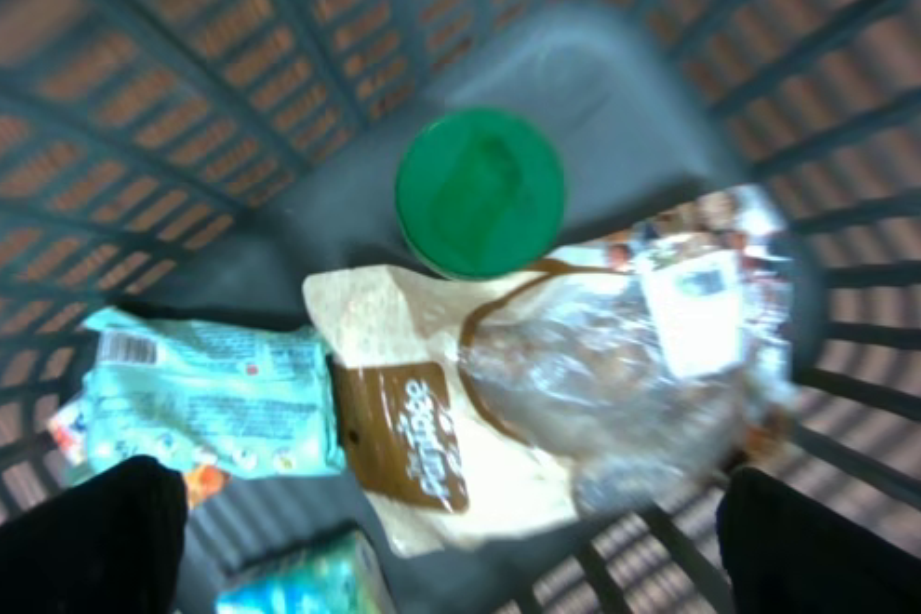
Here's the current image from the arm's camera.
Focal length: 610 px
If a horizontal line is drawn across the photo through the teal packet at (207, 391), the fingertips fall below it.
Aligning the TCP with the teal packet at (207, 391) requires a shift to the left.
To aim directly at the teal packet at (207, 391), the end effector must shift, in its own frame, down.
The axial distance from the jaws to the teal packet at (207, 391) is 6.2 in.
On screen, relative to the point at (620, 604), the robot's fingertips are higher.
